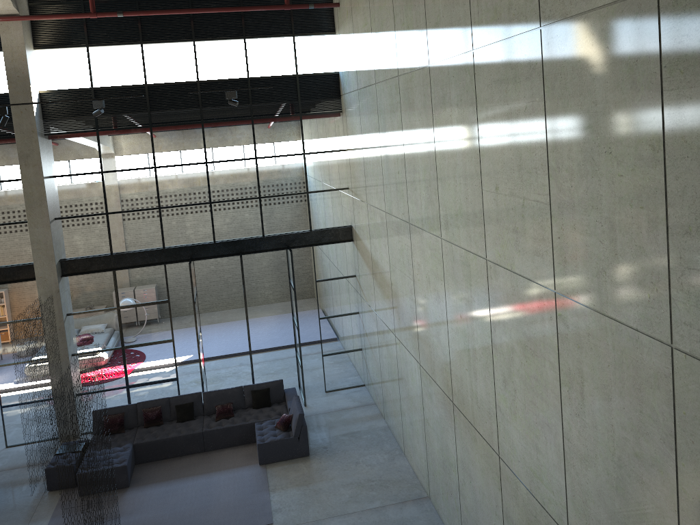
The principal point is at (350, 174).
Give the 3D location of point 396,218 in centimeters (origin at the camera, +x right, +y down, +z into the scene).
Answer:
(78, 73, 1005)

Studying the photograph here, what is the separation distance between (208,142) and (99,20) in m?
3.35

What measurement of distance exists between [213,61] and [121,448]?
26.0ft

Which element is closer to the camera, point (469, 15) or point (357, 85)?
point (469, 15)

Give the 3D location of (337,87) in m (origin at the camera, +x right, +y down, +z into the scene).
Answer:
(-0.29, -1.98, 13.64)

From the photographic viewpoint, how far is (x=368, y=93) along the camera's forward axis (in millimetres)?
11152

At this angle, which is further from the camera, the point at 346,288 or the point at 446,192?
the point at 346,288

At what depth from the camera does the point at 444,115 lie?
7.45 m

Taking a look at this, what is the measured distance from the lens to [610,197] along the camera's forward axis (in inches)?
172

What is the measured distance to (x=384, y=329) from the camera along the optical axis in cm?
1170

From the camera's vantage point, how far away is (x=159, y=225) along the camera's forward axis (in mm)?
13019

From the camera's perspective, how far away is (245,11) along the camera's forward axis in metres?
13.1

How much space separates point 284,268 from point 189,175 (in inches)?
364

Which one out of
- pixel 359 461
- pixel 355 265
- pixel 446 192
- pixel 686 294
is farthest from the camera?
pixel 355 265

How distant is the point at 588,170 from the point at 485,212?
2013 mm

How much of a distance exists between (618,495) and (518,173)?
2.75 meters

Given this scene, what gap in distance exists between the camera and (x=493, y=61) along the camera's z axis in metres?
5.99

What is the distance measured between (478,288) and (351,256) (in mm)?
7201

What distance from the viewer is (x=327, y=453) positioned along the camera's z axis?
11393 mm

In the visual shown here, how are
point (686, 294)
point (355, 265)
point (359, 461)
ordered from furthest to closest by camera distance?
1. point (355, 265)
2. point (359, 461)
3. point (686, 294)

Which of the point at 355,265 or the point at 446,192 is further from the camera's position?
the point at 355,265

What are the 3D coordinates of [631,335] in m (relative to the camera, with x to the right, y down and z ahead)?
(2.01, 1.15, 4.29)

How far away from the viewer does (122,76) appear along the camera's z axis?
498 inches
